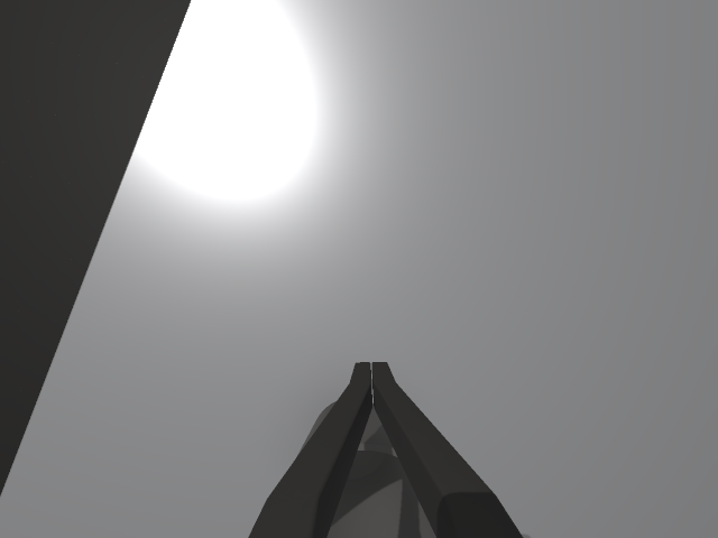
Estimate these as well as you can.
Question: distance pixel <532, 122> and pixel <705, 346>
A. 0.23 meters
B. 0.05 meters
C. 0.03 meters
D. 0.11 meters
Answer: A

Question: Check whether the distance from the camera to pixel <705, 346> is below 0.1 meters.
A. No
B. Yes
Answer: A

Question: Depth reading at pixel <215, 466>?
A. 0.25 meters
B. 0.12 meters
Answer: A

Question: From this vantage point, how far off is pixel <202, 494>?
A. 0.88 meters
B. 0.47 meters
C. 0.25 meters
Answer: C

Question: Taking depth into account, what's the distance between pixel <669, 483> and pixel <536, 223>?
A. 0.12 meters
B. 0.23 meters
Answer: B

Question: Camera-to-pixel <536, 223> range?
A. 0.27 meters
B. 0.54 meters
Answer: A

Question: Pixel <532, 122> — depth?
A. 0.74 meters
B. 0.28 meters
C. 1.21 meters
D. 0.45 meters
Answer: B

